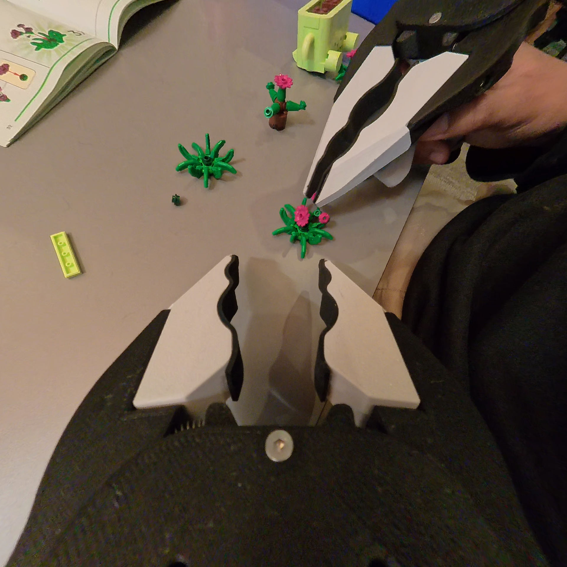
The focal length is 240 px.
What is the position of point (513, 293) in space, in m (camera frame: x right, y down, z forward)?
(0.139, 0.006, 0.144)

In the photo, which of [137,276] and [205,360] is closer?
[205,360]

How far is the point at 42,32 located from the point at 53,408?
0.947 feet

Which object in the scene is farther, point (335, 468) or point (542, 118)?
point (542, 118)

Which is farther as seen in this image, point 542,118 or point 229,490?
point 542,118

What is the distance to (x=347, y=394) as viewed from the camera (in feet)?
0.223

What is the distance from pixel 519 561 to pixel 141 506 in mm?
65

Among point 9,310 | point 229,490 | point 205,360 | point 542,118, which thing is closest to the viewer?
point 229,490

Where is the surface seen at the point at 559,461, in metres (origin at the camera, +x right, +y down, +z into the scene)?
(0.126, 0.081, 0.109)

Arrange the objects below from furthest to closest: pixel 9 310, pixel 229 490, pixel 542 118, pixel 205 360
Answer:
pixel 542 118 → pixel 9 310 → pixel 205 360 → pixel 229 490

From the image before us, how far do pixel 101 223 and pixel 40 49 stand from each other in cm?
16.1

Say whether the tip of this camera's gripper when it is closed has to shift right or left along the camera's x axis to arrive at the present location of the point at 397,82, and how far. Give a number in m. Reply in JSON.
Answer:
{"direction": "right", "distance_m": 0.066}

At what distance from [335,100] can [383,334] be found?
6.48 inches

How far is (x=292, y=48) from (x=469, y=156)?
0.227 meters

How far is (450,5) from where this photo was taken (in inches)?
5.02

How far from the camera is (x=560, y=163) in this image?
0.176 m

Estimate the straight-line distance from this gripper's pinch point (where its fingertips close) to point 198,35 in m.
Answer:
0.279

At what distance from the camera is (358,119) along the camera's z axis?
0.158 m

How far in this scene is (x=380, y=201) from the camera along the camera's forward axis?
21.2cm

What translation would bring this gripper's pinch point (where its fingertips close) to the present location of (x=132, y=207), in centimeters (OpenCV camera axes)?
(-10.8, -4.0, 1.7)

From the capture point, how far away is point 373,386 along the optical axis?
0.217 ft

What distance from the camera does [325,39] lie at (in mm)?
231

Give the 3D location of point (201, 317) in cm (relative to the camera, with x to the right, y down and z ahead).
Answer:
(-3.1, 1.3, 8.9)

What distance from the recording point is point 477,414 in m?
0.060

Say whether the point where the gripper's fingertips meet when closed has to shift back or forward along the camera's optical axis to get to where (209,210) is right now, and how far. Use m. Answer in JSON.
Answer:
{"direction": "forward", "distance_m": 0.027}

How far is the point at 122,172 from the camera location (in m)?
0.178

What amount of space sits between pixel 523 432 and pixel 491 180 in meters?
0.201
